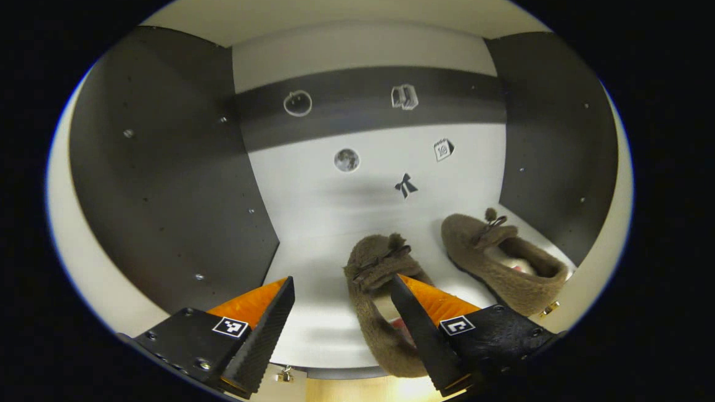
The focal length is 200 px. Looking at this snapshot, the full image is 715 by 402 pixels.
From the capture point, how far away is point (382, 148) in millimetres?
281

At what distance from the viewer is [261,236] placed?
0.955 ft

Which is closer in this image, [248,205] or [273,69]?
[273,69]

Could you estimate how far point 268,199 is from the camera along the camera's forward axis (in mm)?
306

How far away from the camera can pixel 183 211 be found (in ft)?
0.424

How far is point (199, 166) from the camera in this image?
161 mm

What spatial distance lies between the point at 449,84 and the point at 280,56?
0.249 meters

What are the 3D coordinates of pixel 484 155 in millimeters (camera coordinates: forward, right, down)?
(298, 235, -93)

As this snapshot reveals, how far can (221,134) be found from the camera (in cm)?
19.9

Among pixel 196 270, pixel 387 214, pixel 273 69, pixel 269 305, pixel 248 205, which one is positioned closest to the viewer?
pixel 269 305

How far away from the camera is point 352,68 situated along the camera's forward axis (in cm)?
20.5

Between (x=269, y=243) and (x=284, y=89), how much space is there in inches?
11.05

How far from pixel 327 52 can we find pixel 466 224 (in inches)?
12.89

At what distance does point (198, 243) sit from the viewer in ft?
0.473

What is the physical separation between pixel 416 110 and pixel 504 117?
0.190 m

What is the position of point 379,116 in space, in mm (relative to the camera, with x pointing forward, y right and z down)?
(252, 33, -135)

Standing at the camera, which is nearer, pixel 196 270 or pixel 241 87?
pixel 196 270

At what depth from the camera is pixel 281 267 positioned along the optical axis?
0.962 ft

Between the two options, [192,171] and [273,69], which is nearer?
[192,171]

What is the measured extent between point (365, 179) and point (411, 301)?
0.227 m

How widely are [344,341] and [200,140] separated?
30.7cm

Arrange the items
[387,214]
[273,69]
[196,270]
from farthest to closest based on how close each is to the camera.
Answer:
1. [387,214]
2. [273,69]
3. [196,270]

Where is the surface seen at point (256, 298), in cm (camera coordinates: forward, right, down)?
(9.8, -6.2, 7.1)
